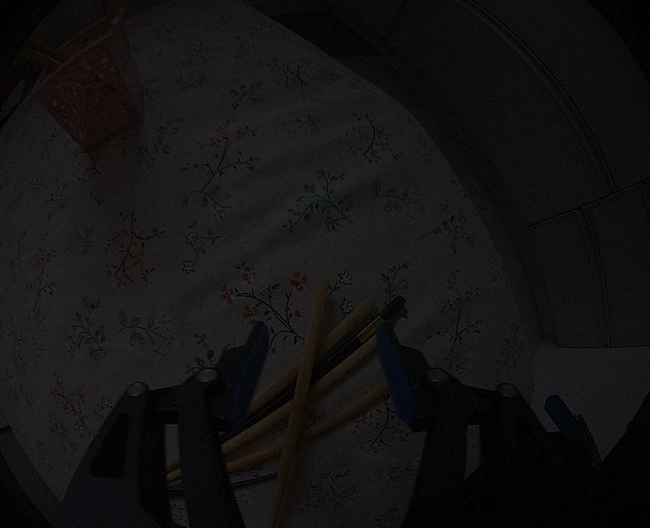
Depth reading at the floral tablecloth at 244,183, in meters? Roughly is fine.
0.16
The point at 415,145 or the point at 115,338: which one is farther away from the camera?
point at 415,145
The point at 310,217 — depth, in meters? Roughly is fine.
0.16
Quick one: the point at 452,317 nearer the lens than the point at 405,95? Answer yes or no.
Yes.
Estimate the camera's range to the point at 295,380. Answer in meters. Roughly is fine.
0.14
